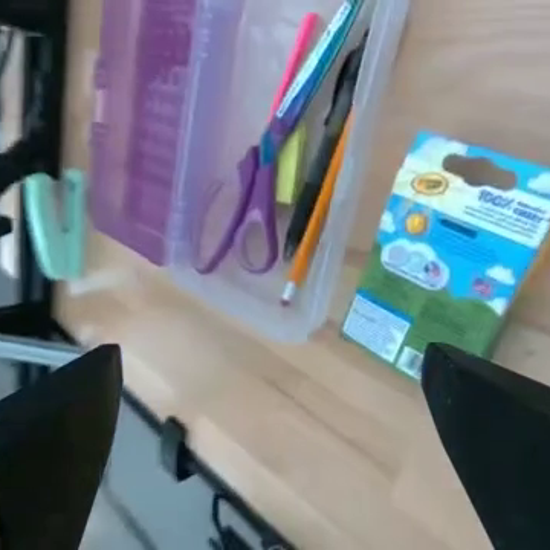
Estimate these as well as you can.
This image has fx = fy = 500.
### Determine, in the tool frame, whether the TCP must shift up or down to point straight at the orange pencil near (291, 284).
down

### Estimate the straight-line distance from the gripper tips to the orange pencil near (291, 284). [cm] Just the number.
21.9

